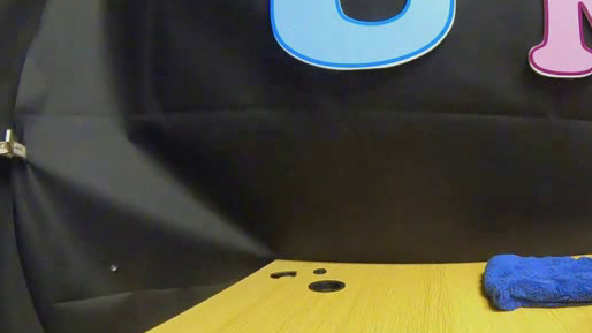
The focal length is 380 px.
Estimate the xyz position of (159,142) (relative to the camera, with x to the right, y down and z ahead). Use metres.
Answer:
(-0.258, -0.051, 0.656)

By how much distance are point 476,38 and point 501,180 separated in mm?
256

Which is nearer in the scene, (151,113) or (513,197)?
(513,197)

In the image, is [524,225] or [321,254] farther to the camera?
[321,254]

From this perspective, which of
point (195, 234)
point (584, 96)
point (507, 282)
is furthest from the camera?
point (195, 234)

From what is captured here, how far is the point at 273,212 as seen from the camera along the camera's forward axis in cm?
63.1

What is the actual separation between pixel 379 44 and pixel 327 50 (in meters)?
0.079

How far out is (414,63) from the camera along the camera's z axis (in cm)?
50.9

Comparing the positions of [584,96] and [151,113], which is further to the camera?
[151,113]

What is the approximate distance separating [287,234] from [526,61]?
20.08 inches

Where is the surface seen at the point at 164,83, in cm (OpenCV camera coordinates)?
(-24.9, -16.7, 63.3)

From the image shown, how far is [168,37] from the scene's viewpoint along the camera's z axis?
2.014 feet

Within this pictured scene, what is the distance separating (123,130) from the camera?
2.146ft

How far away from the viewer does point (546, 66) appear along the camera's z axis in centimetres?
44.3

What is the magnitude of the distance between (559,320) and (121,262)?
695mm

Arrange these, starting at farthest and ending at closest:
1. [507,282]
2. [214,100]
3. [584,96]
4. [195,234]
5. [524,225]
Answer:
[195,234] > [214,100] > [524,225] > [584,96] > [507,282]

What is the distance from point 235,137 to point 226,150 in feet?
0.099

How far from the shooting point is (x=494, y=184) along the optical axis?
0.509 metres

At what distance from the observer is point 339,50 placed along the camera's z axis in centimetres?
53.1

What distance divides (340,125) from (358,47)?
0.450ft

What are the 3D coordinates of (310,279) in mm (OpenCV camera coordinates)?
(16, 198, 551)

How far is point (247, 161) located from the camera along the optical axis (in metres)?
0.620

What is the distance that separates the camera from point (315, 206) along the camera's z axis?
60.7 cm
